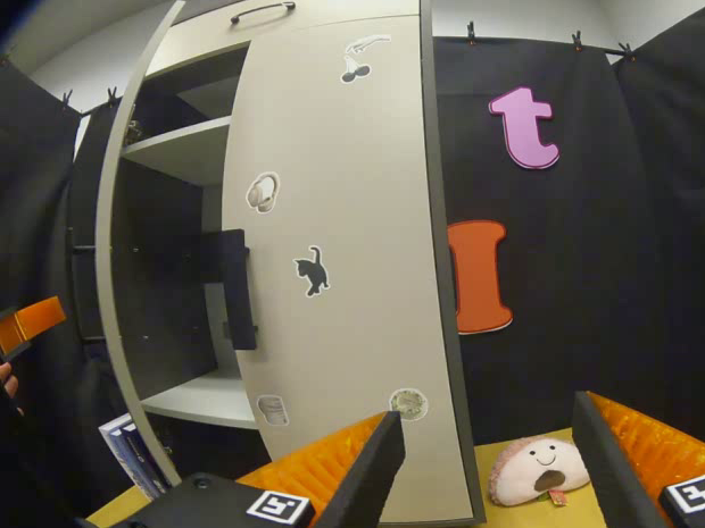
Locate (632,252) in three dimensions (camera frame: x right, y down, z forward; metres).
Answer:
(0.763, -0.032, 0.784)

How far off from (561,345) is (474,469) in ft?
2.035

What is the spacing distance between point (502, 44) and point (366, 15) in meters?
0.736

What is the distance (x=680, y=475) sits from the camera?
52 mm

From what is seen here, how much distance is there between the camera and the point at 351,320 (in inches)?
15.85

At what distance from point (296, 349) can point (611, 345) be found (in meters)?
0.882

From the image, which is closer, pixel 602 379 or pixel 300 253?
pixel 300 253

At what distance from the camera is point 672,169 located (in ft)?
2.220

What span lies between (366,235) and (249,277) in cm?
15.1

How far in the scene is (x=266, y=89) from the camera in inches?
16.66

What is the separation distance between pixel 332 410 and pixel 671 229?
988 mm

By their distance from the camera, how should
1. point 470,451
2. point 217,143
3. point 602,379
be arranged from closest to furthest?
point 470,451
point 217,143
point 602,379

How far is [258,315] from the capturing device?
0.421m

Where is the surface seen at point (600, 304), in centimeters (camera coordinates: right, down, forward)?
(66.3, 13.7, 81.3)

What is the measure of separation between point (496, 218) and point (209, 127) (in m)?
0.718

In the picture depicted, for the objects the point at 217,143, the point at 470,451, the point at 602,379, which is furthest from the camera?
the point at 602,379

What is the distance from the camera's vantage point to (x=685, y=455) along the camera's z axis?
0.058m

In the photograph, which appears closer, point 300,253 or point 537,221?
point 300,253

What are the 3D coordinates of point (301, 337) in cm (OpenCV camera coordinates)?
(-6.2, 9.5, 41.3)

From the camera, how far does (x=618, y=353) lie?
2.619 feet

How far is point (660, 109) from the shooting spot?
0.681m

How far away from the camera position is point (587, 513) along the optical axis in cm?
44.6

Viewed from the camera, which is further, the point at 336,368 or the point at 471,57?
the point at 471,57
